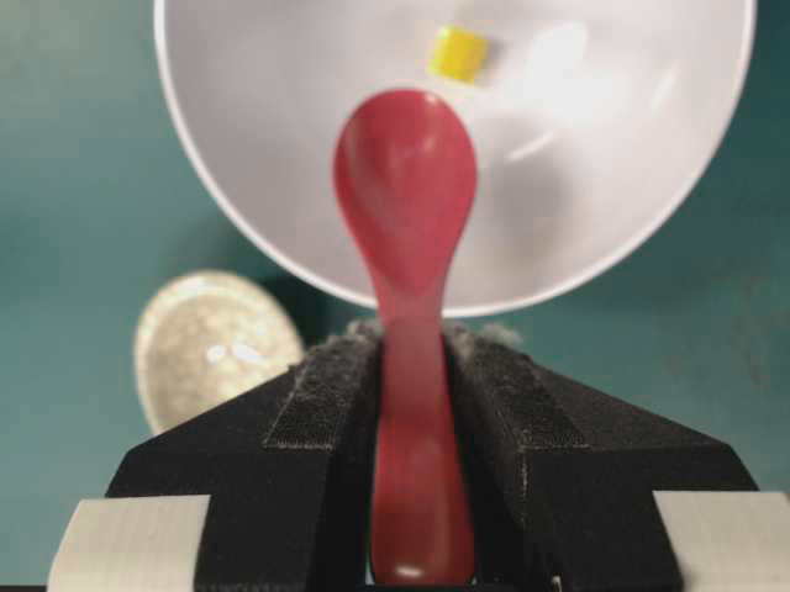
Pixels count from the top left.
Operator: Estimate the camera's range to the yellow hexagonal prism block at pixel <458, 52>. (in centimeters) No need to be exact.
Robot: 25 centimeters
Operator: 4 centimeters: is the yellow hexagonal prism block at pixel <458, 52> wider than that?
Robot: no
